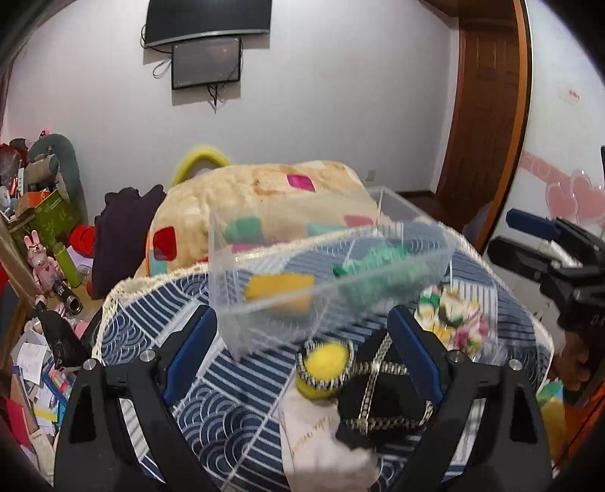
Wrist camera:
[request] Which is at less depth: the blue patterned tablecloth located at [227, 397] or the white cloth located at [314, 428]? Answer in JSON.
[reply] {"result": "white cloth"}
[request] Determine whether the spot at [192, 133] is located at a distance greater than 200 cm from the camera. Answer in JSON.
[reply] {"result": false}
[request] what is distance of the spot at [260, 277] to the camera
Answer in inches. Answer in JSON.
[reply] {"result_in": 9.2}
